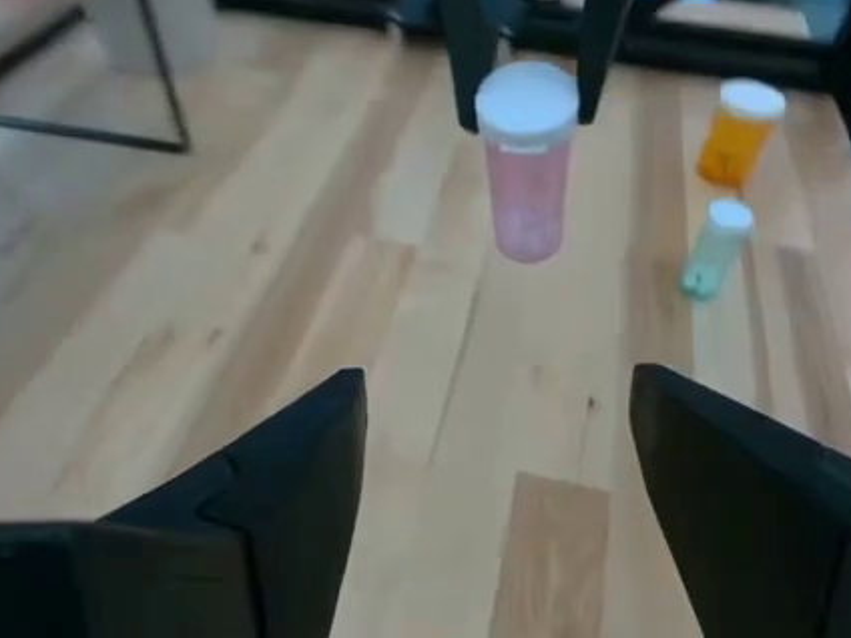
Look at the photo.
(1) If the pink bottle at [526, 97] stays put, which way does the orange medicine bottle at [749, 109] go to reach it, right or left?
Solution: left
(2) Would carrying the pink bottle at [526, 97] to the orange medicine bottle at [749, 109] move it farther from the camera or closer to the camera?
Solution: farther
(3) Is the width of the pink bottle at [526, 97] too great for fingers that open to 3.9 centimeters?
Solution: no
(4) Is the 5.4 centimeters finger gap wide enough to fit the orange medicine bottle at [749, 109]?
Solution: yes
